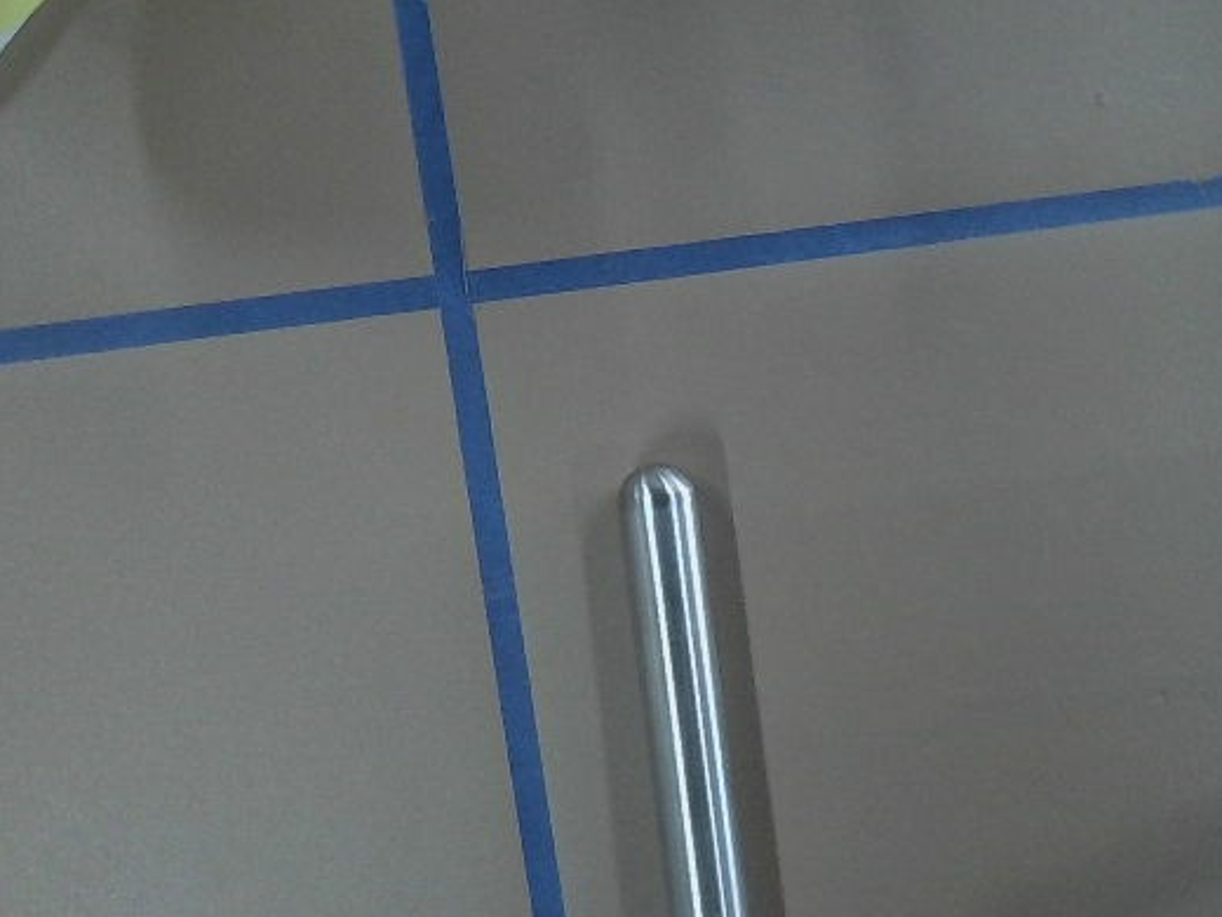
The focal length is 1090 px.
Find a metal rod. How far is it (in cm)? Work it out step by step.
Location: (680, 664)
Endpoints: (654, 753), (724, 745)
Apparent span = sqrt((724 - 654)^2 + (753 - 745)^2) = 70 px
Real span: about 2.2 cm
Depth = focal length * real span / apparent span = 1090 * 2.2 / 70 = 34.3 cm
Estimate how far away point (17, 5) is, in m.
0.235
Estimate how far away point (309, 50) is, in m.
0.315
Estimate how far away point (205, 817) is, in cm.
32.7
